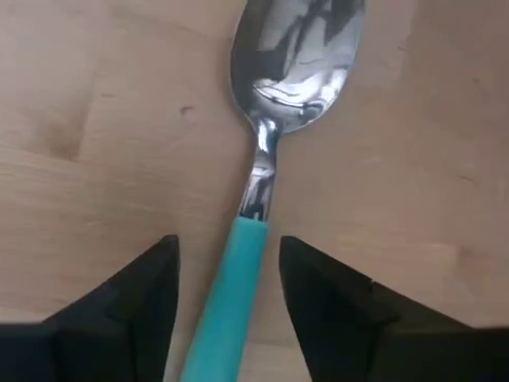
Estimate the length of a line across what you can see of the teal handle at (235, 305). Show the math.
Actual span: about 1.3 cm
Opposite edges: (208, 297), (252, 310)
Apparent span = sqrt((252 - 208)^2 + (310 - 297)^2) = 46 px
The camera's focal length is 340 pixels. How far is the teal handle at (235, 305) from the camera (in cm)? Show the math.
Depth = focal length * actual span / apparent span = 340 * 1.3 / 46 = 9.6 cm
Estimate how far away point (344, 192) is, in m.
0.12
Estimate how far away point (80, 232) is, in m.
0.11
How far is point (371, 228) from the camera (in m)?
0.12
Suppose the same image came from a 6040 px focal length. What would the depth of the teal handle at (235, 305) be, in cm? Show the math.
Depth = focal length * actual span / apparent span = 6040 * 1.3 / 46 = 170.7 cm
